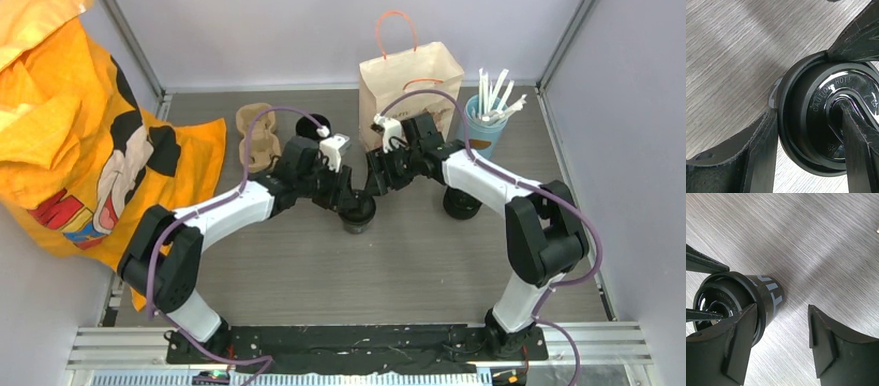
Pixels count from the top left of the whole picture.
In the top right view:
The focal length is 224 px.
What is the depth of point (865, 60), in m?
0.145
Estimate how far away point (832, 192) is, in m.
0.264
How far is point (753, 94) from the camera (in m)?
0.225
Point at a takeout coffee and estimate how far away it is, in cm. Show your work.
Location: (861, 89)
Edges: (832, 61), (835, 175)
Apparent size = sqrt((835 - 832)**2 + (175 - 61)**2) = 114 px
Physical size ~ 7.6 cm
Depth = focal length * physical size / apparent size = 224 * 7.6 / 114 = 14.9 cm
